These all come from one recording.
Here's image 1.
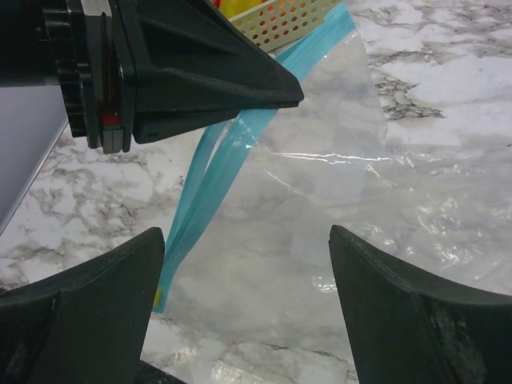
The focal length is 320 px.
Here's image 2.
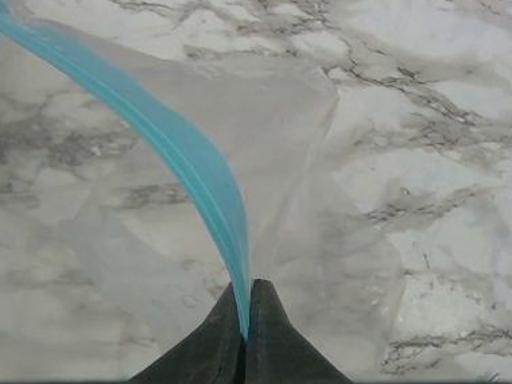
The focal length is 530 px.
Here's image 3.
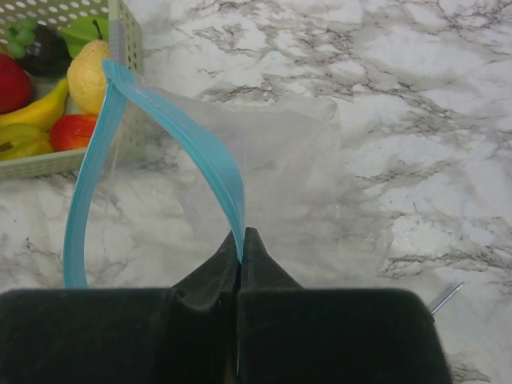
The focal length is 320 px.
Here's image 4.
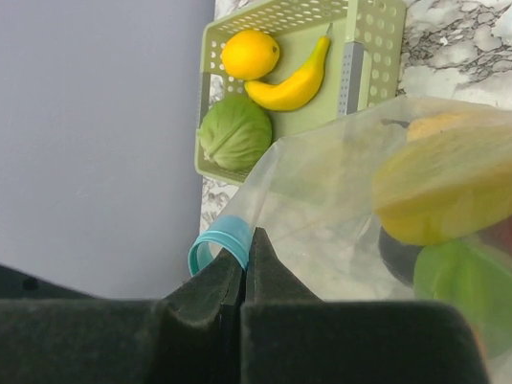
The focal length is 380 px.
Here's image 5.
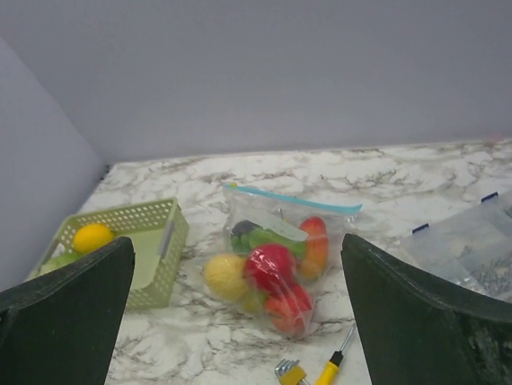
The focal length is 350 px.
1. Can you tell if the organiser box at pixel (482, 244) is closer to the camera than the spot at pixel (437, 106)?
Yes
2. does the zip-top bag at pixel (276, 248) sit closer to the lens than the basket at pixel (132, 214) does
Yes
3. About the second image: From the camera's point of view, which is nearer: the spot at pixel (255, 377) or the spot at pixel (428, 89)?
spot at pixel (255, 377)
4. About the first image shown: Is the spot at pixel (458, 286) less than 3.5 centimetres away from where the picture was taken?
No
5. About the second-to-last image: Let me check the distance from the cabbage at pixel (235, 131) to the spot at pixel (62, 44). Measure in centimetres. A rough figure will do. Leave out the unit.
35
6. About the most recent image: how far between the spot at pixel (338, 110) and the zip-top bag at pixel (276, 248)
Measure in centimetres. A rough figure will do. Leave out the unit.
36
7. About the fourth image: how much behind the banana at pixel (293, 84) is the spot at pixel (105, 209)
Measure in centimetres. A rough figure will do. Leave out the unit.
25
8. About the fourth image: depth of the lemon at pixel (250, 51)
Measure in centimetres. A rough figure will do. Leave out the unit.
48
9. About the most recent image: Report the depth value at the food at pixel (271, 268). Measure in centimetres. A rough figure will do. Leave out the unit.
50
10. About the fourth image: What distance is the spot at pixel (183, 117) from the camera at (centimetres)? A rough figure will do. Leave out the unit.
74
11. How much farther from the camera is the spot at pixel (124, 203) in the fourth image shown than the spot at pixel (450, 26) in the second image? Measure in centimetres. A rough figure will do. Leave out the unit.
29
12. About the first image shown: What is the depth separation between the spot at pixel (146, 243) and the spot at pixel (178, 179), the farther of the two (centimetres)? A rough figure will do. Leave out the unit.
30
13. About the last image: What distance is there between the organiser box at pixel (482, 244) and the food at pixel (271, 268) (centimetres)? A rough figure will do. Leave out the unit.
30
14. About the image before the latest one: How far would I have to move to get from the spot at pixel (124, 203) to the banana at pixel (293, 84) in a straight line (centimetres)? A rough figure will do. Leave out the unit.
42
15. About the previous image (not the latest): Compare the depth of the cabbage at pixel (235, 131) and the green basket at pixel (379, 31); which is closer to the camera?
green basket
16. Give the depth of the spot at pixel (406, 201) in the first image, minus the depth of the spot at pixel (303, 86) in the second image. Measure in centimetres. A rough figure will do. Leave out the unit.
-5
